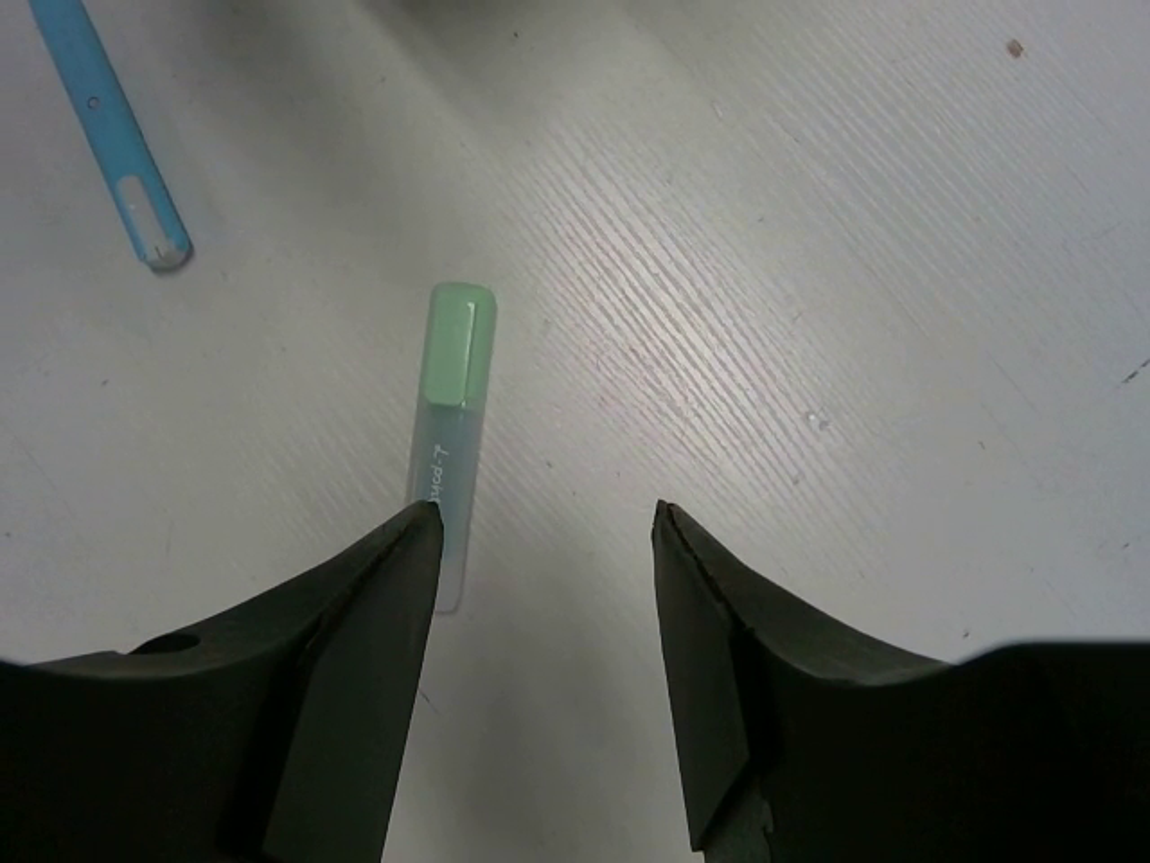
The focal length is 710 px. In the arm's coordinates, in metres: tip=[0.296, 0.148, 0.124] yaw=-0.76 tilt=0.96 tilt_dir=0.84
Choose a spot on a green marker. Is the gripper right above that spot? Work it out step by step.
Green marker: at (450, 428)
Spot straight below the gripper: (568, 509)
Error right in the image ~ -0.042 m
Error up in the image ~ 0.028 m
Image right, in the arm's axes = (cos(yaw), sin(yaw)) = (cos(-0.76), sin(-0.76)) = (0.725, -0.689)
Image up, in the arm's axes = (-sin(yaw), cos(yaw)) = (0.689, 0.725)
Move = error right * image right + error up * image up = -0.042 * (0.725, -0.689) + 0.028 * (0.689, 0.725) = (-0.011, 0.049) m
Goal = tip + move = (0.296, 0.148) + (-0.011, 0.049) = (0.285, 0.197) m
Length of the move = sqrt((-0.011)**2 + 0.049**2) = 0.050 m
Lined up (within 0.02 m)? 0.050 >= 0.02, so no
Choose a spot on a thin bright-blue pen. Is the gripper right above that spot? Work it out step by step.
Thin bright-blue pen: at (115, 144)
Spot straight below the gripper: (568, 509)
Error right in the image ~ -0.172 m
Error up in the image ~ 0.135 m
Image right, in the arm's axes = (cos(yaw), sin(yaw)) = (cos(-0.76), sin(-0.76)) = (0.725, -0.689)
Image up, in the arm's axes = (-sin(yaw), cos(yaw)) = (0.689, 0.725)
Move = error right * image right + error up * image up = -0.172 * (0.725, -0.689) + 0.135 * (0.689, 0.725) = (-0.032, 0.216) m
Goal = tip + move = (0.296, 0.148) + (-0.032, 0.216) = (0.264, 0.364) m
Length of the move = sqrt((-0.032)**2 + 0.216**2) = 0.218 m
Lined up (within 0.02 m)? 0.218 >= 0.02, so no
